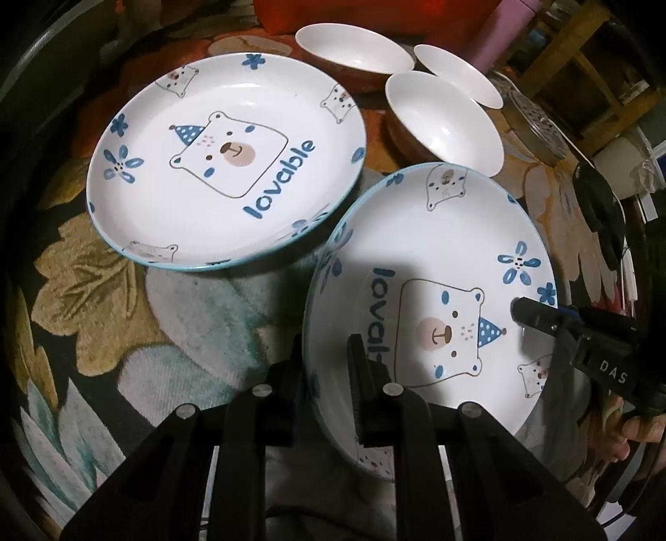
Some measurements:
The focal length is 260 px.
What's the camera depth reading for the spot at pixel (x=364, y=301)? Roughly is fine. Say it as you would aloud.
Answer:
Thirteen centimetres.
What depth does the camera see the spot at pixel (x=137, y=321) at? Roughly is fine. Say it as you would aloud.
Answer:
Twelve centimetres.
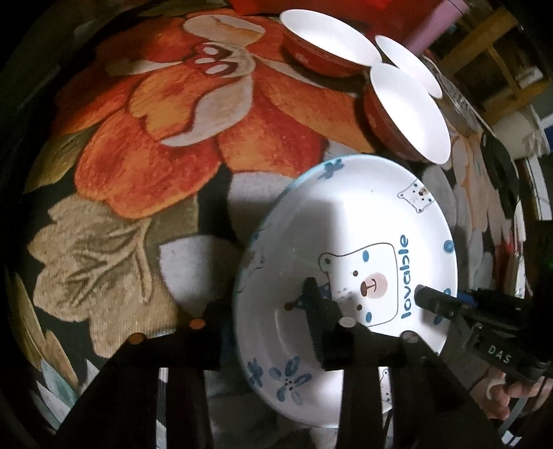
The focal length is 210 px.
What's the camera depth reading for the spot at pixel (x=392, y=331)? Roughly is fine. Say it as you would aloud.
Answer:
Fourteen centimetres.
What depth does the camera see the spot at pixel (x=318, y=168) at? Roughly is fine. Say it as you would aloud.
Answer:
Eleven centimetres.
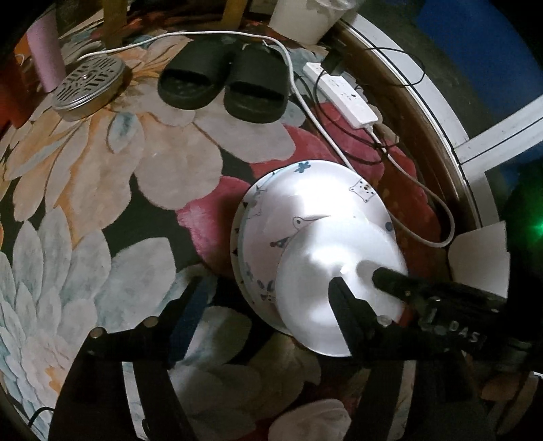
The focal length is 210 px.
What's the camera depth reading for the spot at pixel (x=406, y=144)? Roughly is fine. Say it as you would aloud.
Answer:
Forty-two centimetres.
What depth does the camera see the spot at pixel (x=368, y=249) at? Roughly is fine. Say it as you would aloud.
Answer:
Sixteen centimetres.
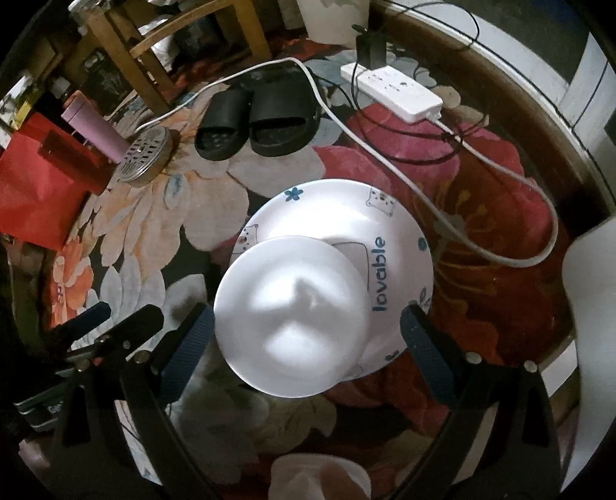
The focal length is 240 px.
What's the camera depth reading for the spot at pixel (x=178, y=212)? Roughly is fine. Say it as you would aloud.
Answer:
Thirty-three centimetres.
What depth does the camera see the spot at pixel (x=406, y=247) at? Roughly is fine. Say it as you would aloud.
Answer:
Twenty centimetres.
